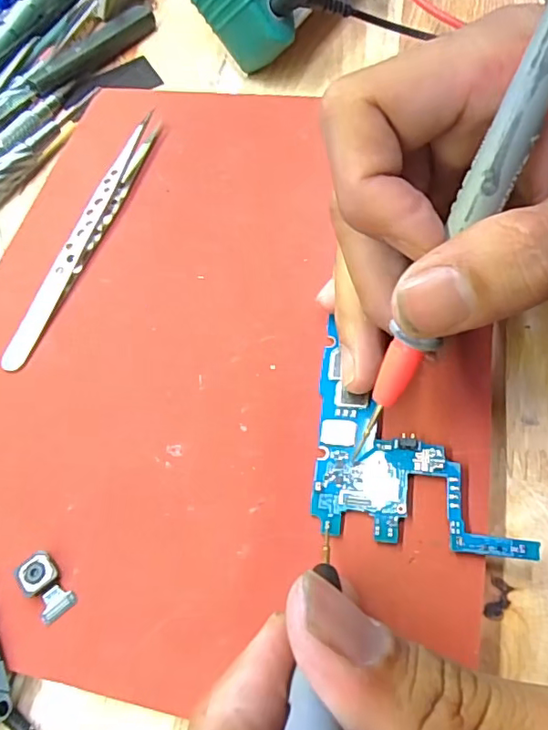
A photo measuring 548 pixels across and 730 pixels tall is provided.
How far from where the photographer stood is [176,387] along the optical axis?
0.602 ft

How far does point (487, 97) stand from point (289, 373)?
0.097m

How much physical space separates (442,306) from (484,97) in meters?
0.050

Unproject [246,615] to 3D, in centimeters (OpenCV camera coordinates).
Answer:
(-0.7, 6.8, 14.5)

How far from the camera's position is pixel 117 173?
0.228 meters

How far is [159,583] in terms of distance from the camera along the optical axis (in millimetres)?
154

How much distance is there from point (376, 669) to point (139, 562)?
8.9 centimetres

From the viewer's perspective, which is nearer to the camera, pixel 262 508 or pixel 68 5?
pixel 262 508

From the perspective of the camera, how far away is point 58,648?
0.147 meters

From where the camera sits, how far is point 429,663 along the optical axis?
0.092 meters

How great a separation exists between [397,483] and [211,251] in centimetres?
11.5

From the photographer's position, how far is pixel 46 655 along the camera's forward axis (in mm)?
147

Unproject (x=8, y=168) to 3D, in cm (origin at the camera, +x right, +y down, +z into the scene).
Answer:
(-12.1, -9.0, 24.6)

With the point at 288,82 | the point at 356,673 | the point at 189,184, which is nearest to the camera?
the point at 356,673

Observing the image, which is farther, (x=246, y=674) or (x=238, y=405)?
(x=238, y=405)

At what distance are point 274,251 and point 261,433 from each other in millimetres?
76

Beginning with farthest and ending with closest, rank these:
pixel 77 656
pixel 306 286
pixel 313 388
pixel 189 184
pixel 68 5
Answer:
pixel 68 5 > pixel 189 184 > pixel 306 286 > pixel 313 388 > pixel 77 656

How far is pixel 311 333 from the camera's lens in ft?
0.611

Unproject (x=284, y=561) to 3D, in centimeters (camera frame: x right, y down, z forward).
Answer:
(0.3, 5.5, 15.1)

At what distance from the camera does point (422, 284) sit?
0.393 feet

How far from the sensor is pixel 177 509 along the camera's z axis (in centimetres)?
16.3

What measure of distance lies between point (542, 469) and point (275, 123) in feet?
0.601

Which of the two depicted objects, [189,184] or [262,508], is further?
[189,184]
